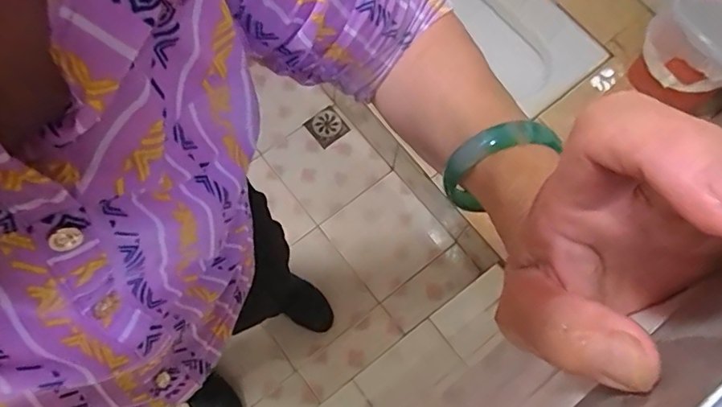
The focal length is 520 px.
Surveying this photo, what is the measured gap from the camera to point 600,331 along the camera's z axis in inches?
5.37

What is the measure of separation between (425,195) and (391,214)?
0.106m

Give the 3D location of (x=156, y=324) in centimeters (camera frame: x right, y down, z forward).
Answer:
(-11.8, 6.9, 30.0)

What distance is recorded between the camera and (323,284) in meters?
1.302

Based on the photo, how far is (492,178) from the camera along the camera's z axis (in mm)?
245

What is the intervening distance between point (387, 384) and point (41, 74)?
1159 mm

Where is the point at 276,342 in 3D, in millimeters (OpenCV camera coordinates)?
(-200, 328, 1235)

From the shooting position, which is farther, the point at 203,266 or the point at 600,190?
the point at 203,266

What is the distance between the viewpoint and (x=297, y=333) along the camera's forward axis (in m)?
1.251

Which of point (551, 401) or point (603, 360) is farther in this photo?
point (551, 401)

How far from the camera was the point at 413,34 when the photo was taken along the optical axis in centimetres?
31.8

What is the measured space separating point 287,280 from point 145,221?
1.014 metres

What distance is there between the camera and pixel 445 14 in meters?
0.326

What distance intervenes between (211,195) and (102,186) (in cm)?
8.2

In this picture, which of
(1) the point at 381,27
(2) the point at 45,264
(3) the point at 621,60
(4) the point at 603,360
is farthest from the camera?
(3) the point at 621,60

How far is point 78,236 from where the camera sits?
8.32 inches

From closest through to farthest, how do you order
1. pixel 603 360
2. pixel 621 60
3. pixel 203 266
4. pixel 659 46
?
pixel 603 360 < pixel 203 266 < pixel 659 46 < pixel 621 60

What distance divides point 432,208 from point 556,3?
0.594 m

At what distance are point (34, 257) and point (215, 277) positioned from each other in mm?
173

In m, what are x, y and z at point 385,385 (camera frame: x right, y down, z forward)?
(0.058, 0.430, 1.234)

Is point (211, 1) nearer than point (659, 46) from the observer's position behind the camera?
Yes

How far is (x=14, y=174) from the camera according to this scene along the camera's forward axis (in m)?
0.177

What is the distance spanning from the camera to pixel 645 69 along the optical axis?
1144 millimetres
